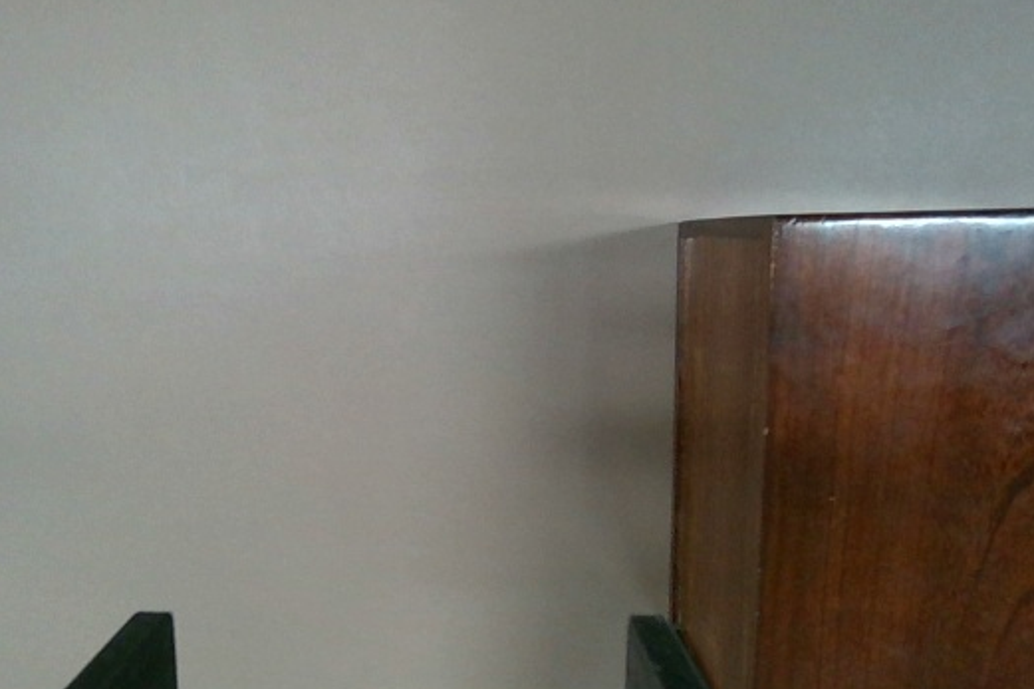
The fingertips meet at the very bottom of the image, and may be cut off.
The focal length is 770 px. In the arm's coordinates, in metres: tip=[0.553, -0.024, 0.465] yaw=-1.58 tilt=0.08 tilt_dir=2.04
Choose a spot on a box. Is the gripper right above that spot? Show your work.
Box: at (919, 499)
Going straight down, the gripper lands at: (476, 370)
Offset right in the picture ≈ 0.244 m
Offset up in the picture ≈ -0.046 m
Picture right, in the arm's axes = (cos(yaw), sin(yaw)) = (cos(-1.58), sin(-1.58)) = (-0.009, -1.000)
Picture up, in the arm's axes = (-sin(yaw), cos(yaw)) = (1.000, -0.009)
Move = offset right * picture right + offset up * picture up = 0.244 * (-0.009, -1.000) + (-0.046) * (1.000, -0.009) = (-0.048, -0.244) m
New position = tip + move = (0.553, -0.024) + (-0.048, -0.244) = (0.505, -0.268) m
Distance to move = sqrt((-0.048)^2 + (-0.244)^2) = 0.249 m
Lined up (within 0.02 m)? 0.249 >= 0.02, so no
